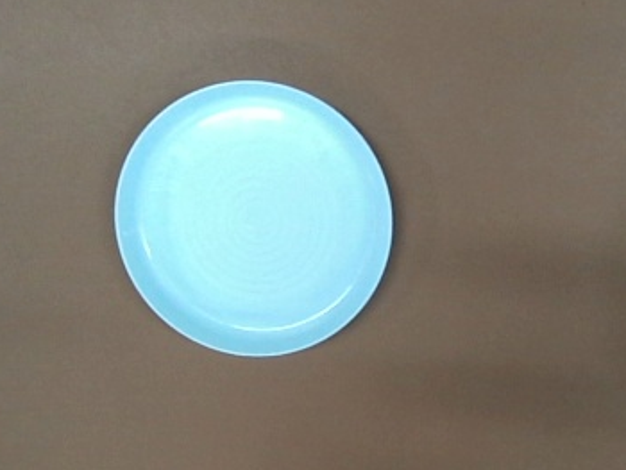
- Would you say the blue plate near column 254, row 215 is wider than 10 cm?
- Yes
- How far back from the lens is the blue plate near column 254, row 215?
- 47.6 cm
